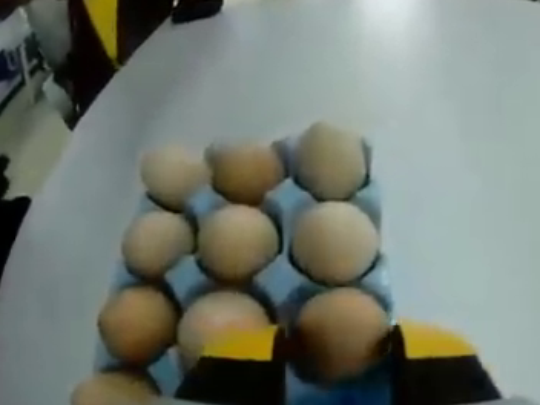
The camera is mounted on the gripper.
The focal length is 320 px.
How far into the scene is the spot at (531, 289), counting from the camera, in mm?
131 mm

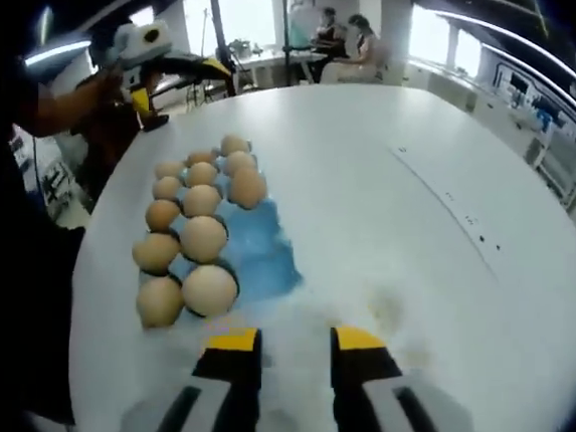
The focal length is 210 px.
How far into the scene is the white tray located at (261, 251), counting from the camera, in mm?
175 mm

